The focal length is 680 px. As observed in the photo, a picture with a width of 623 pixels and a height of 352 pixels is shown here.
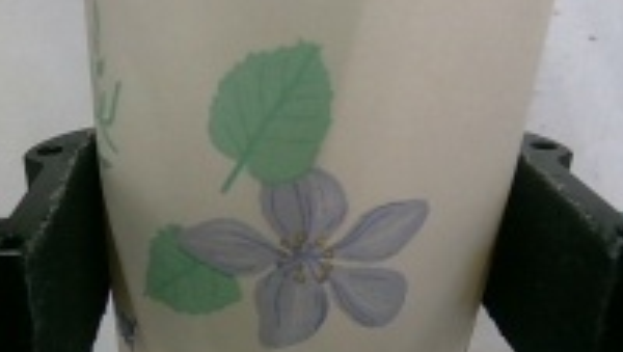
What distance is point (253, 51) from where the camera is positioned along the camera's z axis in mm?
71

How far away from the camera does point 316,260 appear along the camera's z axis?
0.080 meters

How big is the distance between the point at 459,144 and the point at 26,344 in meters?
0.054

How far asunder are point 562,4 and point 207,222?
21.0 cm

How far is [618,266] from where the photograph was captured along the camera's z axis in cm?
7.6

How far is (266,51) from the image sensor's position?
0.234 feet

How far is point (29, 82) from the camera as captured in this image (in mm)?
210

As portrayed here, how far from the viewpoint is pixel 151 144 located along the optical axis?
3.09 inches

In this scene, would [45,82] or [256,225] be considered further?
[45,82]

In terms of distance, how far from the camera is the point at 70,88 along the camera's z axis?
0.691ft

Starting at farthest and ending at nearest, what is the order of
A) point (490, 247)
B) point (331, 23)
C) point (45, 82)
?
point (45, 82), point (490, 247), point (331, 23)

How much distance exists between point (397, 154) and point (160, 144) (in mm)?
27

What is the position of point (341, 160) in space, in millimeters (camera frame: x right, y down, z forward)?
(3, -2, 76)

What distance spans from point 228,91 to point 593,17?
0.697ft

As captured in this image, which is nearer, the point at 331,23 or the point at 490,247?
the point at 331,23

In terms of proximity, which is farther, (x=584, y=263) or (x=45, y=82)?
(x=45, y=82)

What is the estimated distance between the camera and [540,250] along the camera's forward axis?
91mm

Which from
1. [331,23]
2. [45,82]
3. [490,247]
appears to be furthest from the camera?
[45,82]

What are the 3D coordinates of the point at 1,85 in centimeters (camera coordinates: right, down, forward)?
(-9.9, -2.9, 20.8)

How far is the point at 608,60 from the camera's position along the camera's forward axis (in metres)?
0.243

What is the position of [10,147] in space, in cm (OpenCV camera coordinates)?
(-9.2, -0.9, 19.8)
